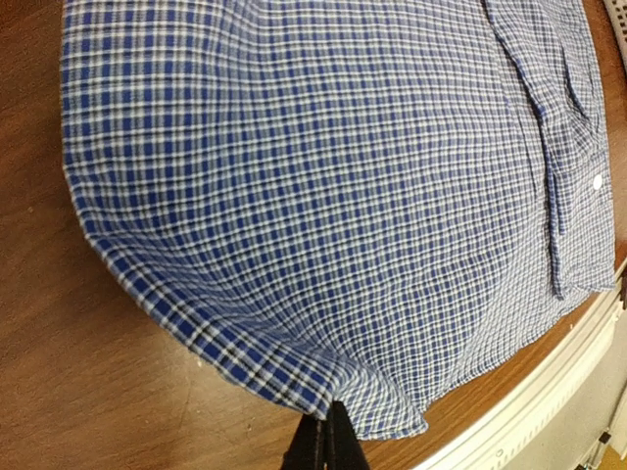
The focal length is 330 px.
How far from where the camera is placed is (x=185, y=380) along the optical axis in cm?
14.5

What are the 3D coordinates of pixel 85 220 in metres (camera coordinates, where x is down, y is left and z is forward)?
(-0.009, 0.087, 0.100)

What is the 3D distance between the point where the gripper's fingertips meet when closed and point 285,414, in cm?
9.0

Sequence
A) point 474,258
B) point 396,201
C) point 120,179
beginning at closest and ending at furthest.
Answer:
point 120,179, point 396,201, point 474,258

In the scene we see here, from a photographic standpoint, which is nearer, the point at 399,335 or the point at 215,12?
the point at 215,12

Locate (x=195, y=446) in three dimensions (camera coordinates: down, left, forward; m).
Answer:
(0.114, 0.071, 0.152)

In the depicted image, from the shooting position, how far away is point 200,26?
107 millimetres

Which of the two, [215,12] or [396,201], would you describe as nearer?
[215,12]

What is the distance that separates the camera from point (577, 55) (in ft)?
0.695

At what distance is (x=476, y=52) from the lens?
167mm

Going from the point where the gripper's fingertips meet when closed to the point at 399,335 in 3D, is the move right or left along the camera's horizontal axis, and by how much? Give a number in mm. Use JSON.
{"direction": "right", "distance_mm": 42}

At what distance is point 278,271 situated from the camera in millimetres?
149

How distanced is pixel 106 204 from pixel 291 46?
4.16 inches

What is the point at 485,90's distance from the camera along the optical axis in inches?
6.84

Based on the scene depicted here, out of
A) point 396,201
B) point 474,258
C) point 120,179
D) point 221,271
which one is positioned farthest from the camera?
point 474,258

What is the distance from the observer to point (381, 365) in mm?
171

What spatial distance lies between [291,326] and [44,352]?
127mm

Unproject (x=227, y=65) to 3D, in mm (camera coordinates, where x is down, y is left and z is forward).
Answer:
(-77, 40, 123)

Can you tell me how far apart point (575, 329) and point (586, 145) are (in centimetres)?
21.1

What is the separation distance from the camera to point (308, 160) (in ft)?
0.479

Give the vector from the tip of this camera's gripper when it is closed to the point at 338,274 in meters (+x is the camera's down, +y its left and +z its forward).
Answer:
(-0.038, -0.007, 0.067)

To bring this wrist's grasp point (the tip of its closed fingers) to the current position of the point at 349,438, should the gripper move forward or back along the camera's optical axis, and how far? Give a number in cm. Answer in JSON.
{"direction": "back", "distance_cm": 2.3}

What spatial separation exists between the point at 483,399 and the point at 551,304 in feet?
0.338

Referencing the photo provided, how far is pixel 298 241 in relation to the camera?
151 millimetres

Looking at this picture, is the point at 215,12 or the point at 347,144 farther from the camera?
the point at 347,144

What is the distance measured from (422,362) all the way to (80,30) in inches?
9.45

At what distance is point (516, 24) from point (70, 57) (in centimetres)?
27.0
